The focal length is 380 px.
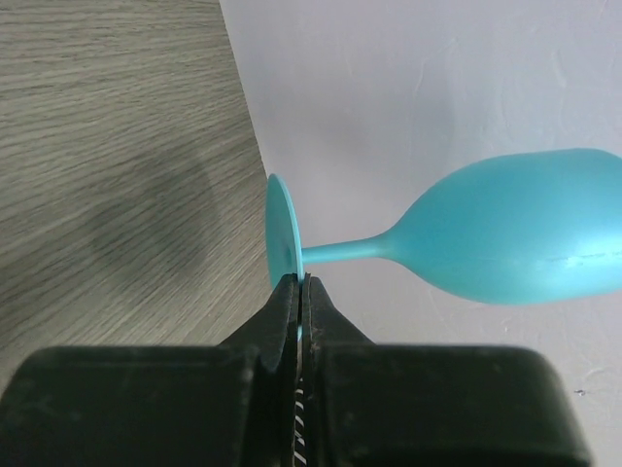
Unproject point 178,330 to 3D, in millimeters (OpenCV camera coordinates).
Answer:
(-64, 47, 193)

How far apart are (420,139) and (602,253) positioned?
0.467 ft

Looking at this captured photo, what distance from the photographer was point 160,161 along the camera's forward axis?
18.5 centimetres

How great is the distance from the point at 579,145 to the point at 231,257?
22.7cm

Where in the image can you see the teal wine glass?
(524, 237)

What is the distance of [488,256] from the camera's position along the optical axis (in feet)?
0.54

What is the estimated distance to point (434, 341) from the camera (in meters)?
0.35

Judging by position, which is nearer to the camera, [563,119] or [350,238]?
[563,119]

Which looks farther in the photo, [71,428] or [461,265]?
[461,265]

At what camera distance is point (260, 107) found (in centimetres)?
30.4

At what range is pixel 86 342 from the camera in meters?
0.15

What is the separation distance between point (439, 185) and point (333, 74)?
13.5 centimetres

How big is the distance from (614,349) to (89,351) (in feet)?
1.20

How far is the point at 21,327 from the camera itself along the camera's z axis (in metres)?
0.13

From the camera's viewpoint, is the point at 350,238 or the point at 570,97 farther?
the point at 350,238

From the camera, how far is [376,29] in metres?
0.25

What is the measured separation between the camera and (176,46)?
196mm

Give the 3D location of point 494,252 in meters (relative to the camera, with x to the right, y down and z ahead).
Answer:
(0.081, 0.006, 0.163)
